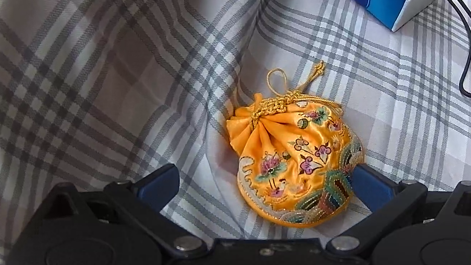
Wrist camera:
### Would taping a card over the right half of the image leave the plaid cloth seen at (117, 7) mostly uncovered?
yes

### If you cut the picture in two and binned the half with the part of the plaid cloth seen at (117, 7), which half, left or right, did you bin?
left

